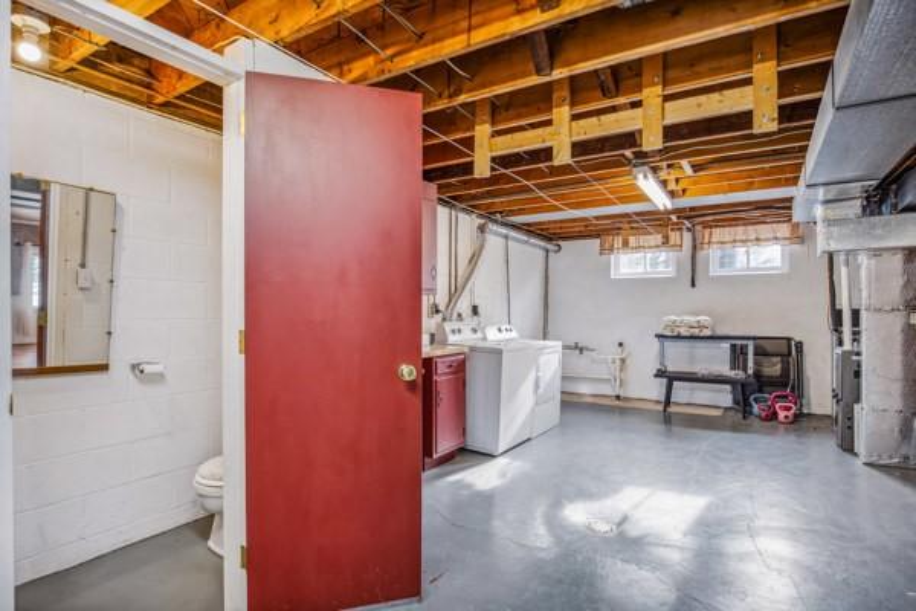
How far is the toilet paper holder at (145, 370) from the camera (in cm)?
260.4
